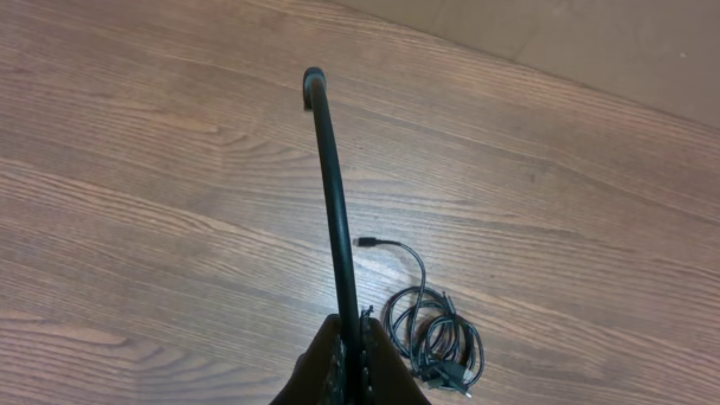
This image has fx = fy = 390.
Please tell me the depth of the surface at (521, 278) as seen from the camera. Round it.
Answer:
54 cm
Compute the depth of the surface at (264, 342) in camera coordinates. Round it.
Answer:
47 cm
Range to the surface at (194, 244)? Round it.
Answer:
48 cm
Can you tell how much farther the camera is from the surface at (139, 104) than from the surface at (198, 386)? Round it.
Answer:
7 cm
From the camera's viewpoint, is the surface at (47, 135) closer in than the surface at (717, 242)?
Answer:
yes
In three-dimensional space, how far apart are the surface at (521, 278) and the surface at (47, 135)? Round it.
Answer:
66 cm
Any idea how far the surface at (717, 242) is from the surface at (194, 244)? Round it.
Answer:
78 cm
